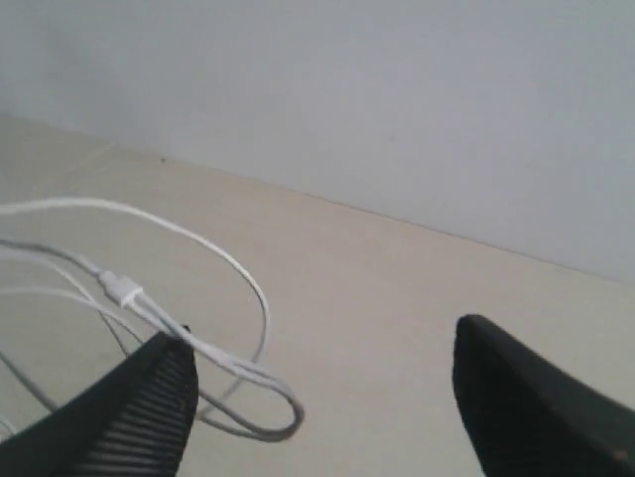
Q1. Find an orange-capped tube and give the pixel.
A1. Not in view

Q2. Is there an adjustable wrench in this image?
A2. Nope

